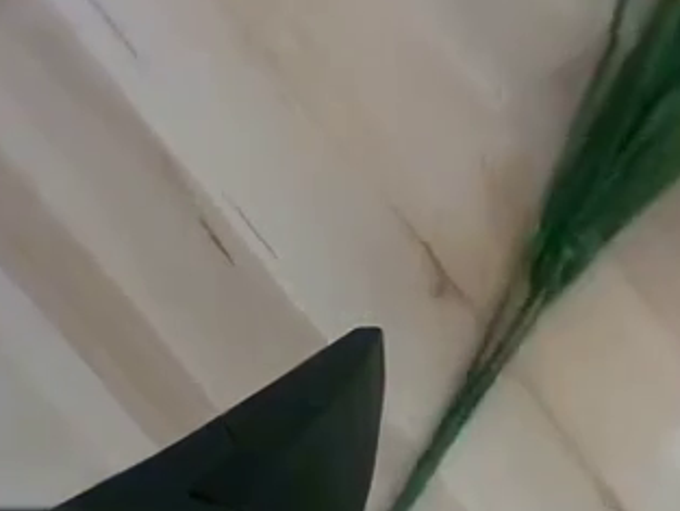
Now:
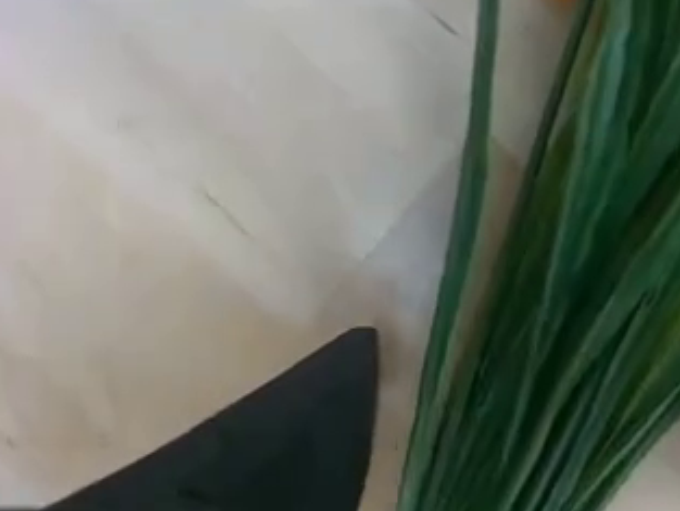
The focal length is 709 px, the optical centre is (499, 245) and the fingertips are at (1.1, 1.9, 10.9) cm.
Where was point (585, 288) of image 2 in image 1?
[652, 109]
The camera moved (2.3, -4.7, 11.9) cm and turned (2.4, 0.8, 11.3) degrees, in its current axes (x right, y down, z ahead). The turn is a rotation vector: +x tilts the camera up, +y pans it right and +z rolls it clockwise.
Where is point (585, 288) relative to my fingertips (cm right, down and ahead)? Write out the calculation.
Same point in image 1: (652, 109)
Lens distortion: small
Corrected for the turn = (652, 109) rotated by (-2.4, -0.8, -11.3) degrees = (614, 114)
Parallax in y = 114 − 288 = -174 px
Pixels from centre = 114 − 245 = -131 px
Depth = (focal length × move down − pixels from centre × move ahead) / parallax = (709 × (-4.7) − (-131) × 11.9) / (-174) = (-3332.3 − (-1558.9)) / (-174) = -1773.4 / (-174) = 10.2 cm
Right of the camera = (x − centre x) × depth / focal length = (585 − 499) × 10.2 / 709 = 1.2 cm
Down from the camera = (y − centre y) × depth / focal length = (288 − 245) × 10.2 / 709 = 0.6 cm
Offset = (right, down, depth) − fingertips = (1.2, 0.6, 10.2) − (1.1, 1.9, 10.9) = (0.1, -1.3, -0.7) cm
Is that point where the fingertips would close? maybe
